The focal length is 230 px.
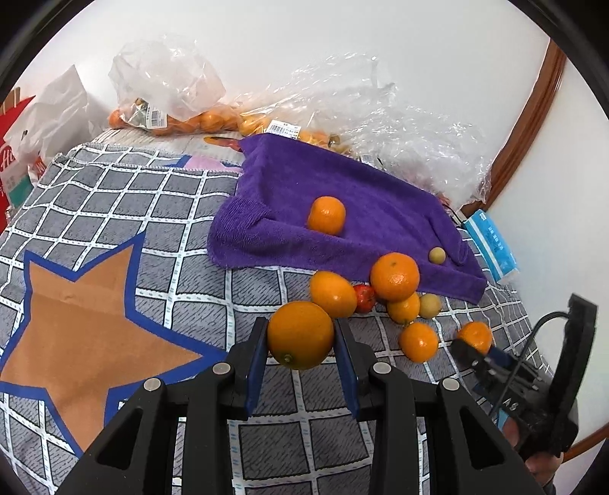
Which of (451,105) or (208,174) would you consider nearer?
(208,174)

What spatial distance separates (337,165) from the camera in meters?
0.33

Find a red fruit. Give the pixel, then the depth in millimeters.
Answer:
[364, 298], 179 millimeters

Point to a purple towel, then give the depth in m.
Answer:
(380,219), 0.300 m

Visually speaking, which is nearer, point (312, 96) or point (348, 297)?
point (348, 297)

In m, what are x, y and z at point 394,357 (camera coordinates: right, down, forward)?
(0.076, 0.075, 0.169)

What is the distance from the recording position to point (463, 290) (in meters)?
0.25

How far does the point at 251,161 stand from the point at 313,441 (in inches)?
10.13

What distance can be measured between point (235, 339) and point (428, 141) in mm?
417

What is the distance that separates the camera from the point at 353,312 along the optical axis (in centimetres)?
16.8

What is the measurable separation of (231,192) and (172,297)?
126 mm

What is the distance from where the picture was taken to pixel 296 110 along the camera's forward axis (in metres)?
0.34

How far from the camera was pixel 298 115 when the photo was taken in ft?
1.12

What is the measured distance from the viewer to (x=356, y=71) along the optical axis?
11.12 inches

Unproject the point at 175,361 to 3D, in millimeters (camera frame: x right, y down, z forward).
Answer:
(-72, 56, 112)

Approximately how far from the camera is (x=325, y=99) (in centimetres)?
33.3

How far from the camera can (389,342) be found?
0.18 m

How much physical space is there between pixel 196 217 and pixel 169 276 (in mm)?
65

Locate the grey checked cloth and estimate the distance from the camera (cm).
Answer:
(114, 198), 17.0 cm

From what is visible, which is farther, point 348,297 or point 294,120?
point 294,120

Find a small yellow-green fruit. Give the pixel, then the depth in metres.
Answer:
(437, 255), 0.271 metres
